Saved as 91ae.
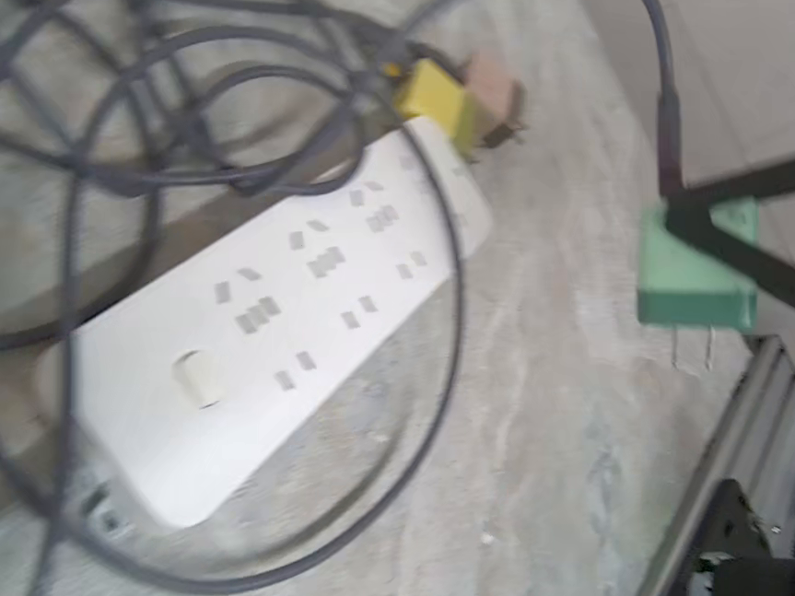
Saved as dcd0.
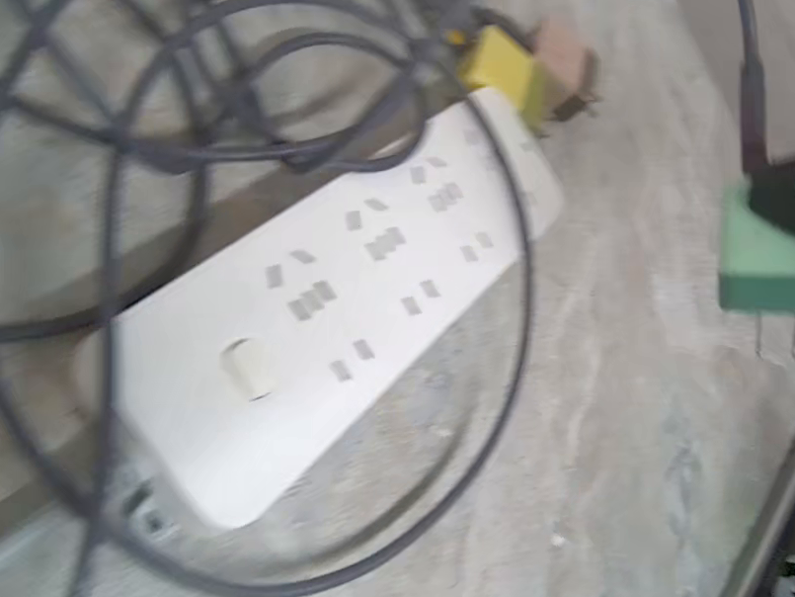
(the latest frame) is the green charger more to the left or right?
right
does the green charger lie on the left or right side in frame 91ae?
right
